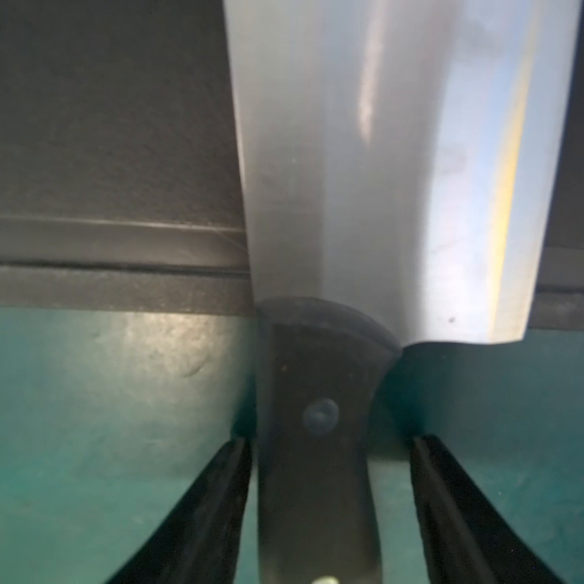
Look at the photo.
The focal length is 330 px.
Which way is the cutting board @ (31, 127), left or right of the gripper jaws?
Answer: left
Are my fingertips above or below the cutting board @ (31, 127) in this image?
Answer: below
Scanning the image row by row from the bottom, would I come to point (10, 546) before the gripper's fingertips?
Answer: yes
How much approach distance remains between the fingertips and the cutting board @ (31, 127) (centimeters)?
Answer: 1.1 cm
